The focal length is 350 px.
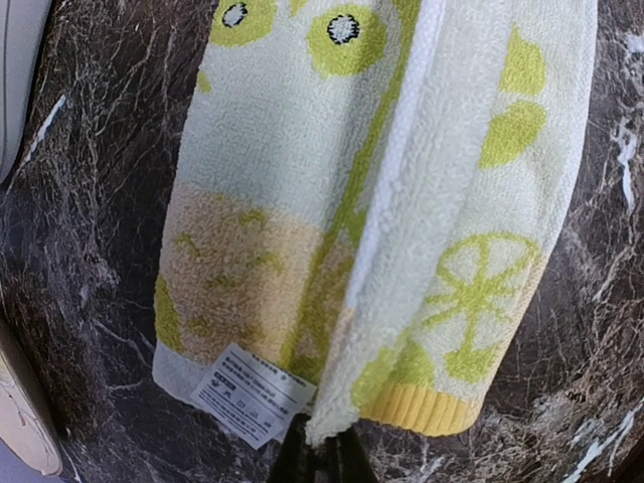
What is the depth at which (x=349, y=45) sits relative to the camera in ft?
0.301

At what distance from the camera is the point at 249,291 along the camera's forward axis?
0.115 m

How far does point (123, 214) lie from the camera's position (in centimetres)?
13.1

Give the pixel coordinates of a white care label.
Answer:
[252, 392]

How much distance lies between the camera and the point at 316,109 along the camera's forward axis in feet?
0.322

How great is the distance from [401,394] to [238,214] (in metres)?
0.081

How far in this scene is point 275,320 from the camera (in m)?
0.113

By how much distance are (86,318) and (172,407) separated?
6.5 cm

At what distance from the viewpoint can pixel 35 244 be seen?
0.153 metres

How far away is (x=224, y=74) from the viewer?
102 millimetres

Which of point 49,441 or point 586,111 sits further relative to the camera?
point 49,441

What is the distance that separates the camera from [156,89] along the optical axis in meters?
0.115

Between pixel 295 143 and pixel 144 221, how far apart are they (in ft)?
0.237

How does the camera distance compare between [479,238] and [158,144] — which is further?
[158,144]

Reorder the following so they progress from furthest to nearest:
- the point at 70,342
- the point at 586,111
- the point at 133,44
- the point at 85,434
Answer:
1. the point at 85,434
2. the point at 70,342
3. the point at 133,44
4. the point at 586,111

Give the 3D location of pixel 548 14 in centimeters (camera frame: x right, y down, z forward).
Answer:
(7.5, -7.3, 7.5)

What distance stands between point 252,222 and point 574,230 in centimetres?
10.8

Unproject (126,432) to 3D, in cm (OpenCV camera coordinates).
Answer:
(-11.6, 11.8, 17.0)
